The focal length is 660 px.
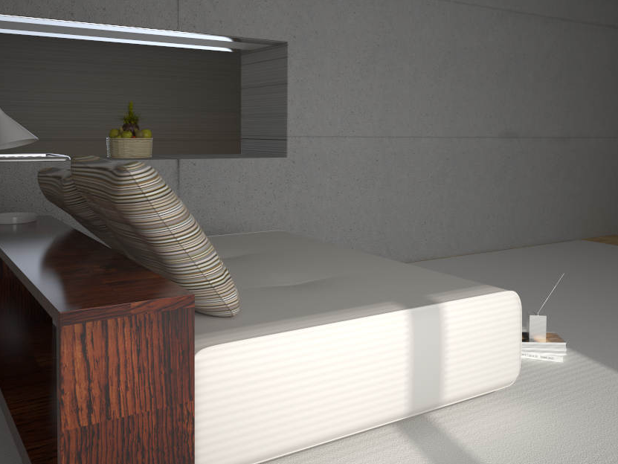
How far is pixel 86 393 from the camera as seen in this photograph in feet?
6.46

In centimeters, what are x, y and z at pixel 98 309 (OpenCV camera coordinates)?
(-61, 22, 195)

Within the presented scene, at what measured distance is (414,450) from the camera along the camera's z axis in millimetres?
2633

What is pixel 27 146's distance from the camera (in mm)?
8162

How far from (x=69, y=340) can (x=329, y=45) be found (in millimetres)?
4124

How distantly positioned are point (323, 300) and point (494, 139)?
446 cm

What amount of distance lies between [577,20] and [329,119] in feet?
11.7

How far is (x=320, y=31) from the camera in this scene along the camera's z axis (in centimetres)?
542

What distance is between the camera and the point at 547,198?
7.24m

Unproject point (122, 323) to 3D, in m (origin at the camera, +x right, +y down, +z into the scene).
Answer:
(-0.55, 0.27, 1.99)

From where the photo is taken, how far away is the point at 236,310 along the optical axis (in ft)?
8.27

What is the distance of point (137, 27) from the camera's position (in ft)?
15.2

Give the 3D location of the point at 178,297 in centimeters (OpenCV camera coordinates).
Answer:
(-40, 20, 208)

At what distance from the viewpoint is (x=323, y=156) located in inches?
220

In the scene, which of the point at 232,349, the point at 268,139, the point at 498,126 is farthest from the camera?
the point at 498,126

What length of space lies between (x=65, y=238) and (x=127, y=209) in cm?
98

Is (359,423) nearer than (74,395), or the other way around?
(74,395)

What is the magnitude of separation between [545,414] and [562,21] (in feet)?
17.9

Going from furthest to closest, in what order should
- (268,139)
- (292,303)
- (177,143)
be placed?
(177,143), (268,139), (292,303)

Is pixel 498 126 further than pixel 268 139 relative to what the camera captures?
Yes

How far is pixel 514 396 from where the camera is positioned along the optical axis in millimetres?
3134

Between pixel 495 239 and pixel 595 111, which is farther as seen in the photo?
pixel 595 111

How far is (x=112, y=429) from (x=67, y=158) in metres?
3.04
